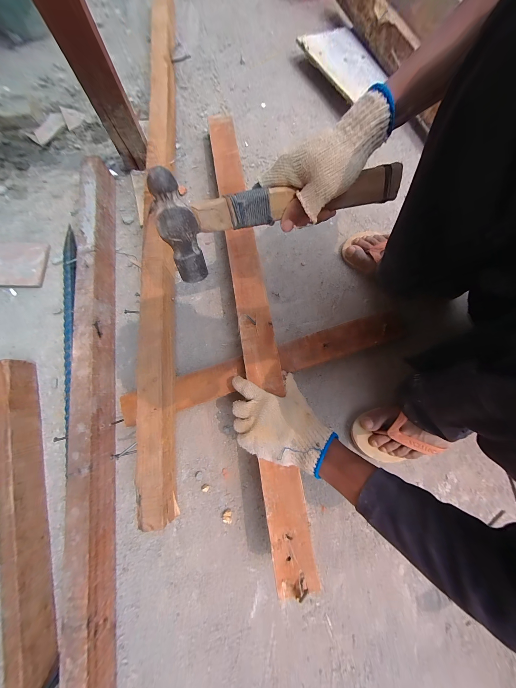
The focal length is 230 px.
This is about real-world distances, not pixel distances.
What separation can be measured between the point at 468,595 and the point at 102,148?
0.92m

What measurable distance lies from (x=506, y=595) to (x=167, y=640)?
456mm

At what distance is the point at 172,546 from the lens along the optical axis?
381mm

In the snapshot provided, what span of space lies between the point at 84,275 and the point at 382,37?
0.87 metres

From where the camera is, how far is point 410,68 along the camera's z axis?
21.9cm

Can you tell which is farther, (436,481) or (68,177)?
(68,177)

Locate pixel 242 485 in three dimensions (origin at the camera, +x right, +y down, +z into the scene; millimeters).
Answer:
(-27, 243, 401)

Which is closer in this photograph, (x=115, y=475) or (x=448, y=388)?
(x=448, y=388)

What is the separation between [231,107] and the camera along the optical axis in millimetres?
583

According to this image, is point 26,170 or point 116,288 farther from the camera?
point 26,170

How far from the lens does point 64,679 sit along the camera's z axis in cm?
29.5

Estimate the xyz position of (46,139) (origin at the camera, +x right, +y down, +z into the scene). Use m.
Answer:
(-0.486, -0.469, 0.534)

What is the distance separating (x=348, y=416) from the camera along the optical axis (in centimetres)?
42.2

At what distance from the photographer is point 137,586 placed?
0.37 metres

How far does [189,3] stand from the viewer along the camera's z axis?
669mm

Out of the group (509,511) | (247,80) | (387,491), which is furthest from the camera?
(247,80)

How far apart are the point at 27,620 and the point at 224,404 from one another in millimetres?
390

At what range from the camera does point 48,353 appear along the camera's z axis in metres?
0.44

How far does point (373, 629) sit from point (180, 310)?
2.021 feet

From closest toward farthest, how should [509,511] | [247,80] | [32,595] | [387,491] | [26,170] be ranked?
1. [387,491]
2. [32,595]
3. [509,511]
4. [26,170]
5. [247,80]

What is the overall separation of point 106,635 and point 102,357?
404 mm

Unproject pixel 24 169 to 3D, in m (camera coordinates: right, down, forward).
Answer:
(-0.520, -0.389, 0.517)

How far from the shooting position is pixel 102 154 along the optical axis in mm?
543
